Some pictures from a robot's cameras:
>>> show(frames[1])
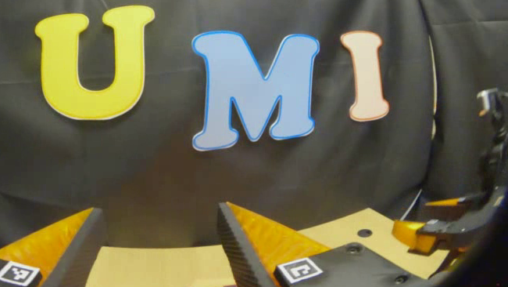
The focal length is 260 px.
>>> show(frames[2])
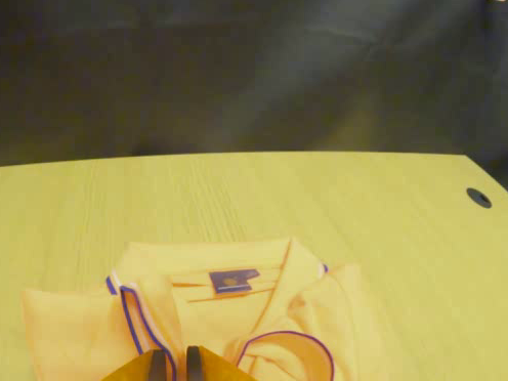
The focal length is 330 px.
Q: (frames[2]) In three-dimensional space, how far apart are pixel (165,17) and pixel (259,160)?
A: ~0.232 m
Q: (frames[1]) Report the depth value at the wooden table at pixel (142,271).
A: Roughly 0.551 m from the viewpoint.
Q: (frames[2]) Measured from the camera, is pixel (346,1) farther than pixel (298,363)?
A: yes
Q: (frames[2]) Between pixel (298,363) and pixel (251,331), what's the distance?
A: 0.047 m
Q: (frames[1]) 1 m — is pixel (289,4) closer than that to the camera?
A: yes
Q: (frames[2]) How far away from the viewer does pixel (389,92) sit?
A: 0.459 m, roughly.
